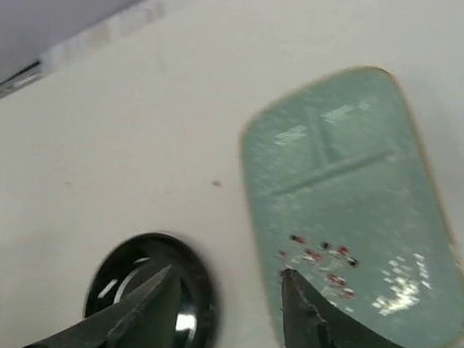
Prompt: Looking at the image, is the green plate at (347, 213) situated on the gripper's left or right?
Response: right

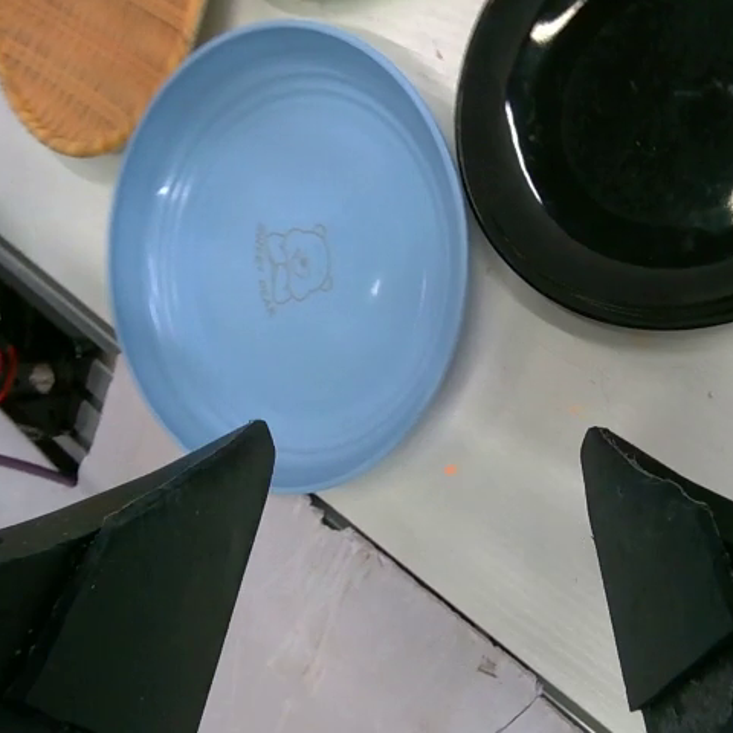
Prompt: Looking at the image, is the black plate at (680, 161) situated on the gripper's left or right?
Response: right

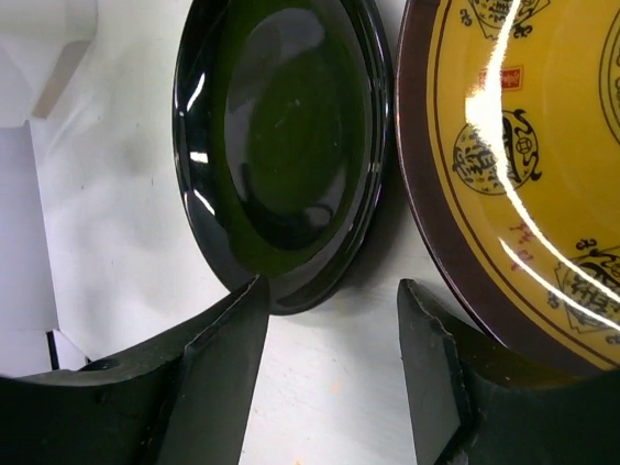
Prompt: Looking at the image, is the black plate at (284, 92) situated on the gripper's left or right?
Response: left

